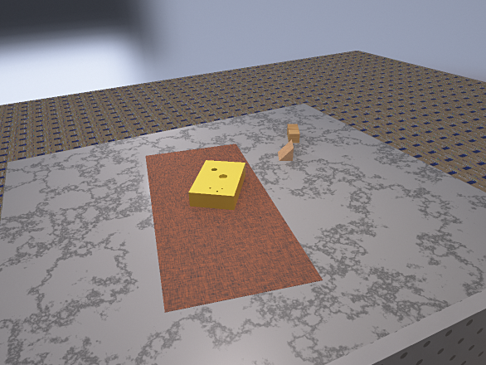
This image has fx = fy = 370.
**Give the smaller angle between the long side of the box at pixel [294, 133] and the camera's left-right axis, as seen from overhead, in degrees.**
~88°

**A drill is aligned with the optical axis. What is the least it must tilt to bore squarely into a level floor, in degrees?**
~60°

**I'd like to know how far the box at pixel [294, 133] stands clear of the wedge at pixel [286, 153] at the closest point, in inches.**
~2.6 inches

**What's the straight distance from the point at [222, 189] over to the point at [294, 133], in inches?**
~16.7 inches

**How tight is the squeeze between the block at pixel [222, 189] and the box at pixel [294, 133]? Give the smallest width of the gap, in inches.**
~10.2 inches

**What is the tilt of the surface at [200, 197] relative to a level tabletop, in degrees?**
~89°

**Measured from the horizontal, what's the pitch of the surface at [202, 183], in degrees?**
~0°

